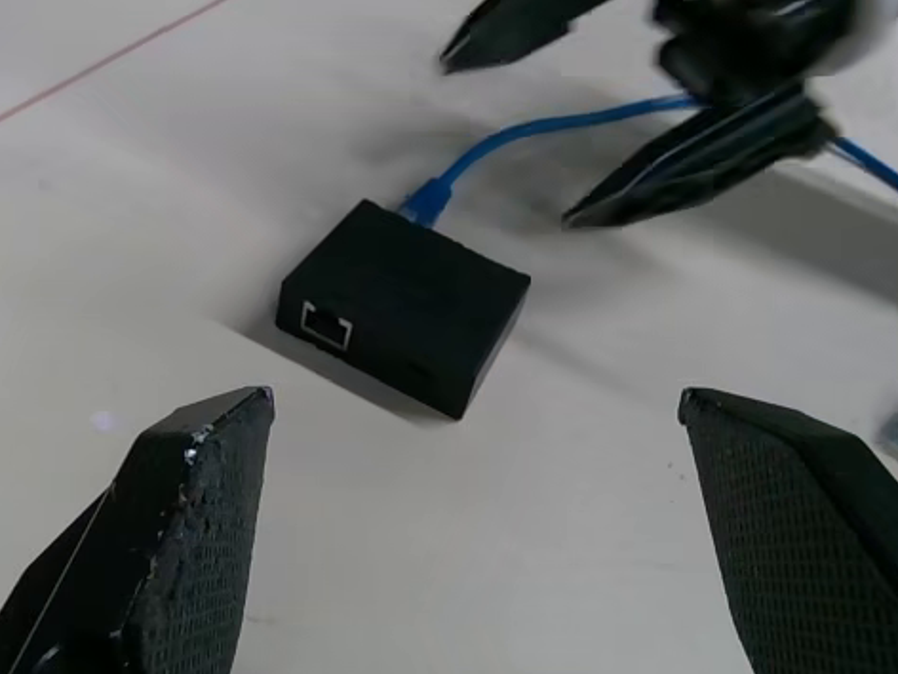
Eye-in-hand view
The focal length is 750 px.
- Jaw opening for the small black box @ x=390, y=294 (centimeters)? Digits only.
= 5.5
